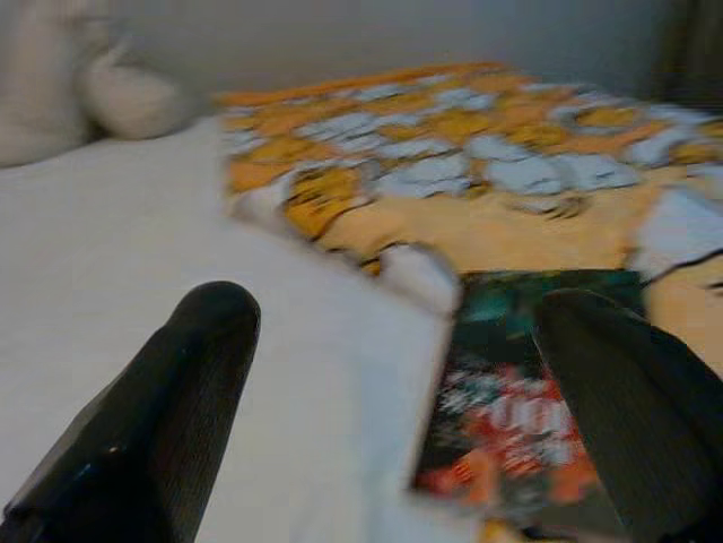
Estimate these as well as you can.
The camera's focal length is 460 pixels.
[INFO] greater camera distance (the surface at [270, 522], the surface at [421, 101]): the surface at [421, 101]
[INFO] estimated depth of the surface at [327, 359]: 14.9 inches
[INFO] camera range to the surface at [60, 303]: 19.3 inches
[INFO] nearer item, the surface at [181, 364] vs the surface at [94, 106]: the surface at [181, 364]
